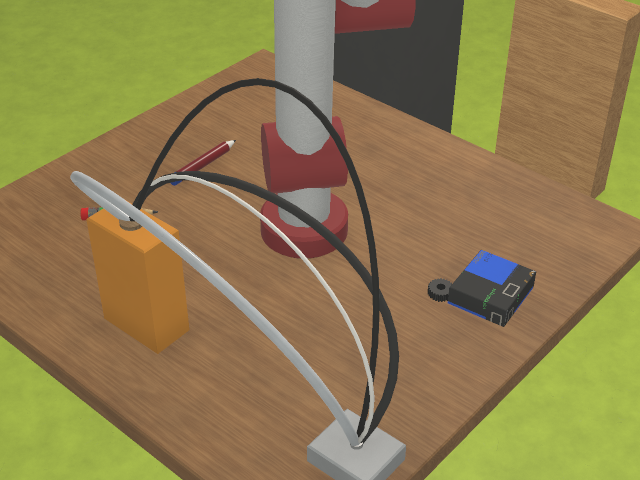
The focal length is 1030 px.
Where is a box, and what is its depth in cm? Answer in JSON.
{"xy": [491, 288], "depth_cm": 122.2}
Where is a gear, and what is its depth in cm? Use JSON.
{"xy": [439, 289], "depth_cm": 125.9}
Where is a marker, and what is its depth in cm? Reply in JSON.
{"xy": [206, 158], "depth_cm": 145.0}
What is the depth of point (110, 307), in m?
1.192
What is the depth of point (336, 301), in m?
0.970
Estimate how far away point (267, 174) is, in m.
1.263
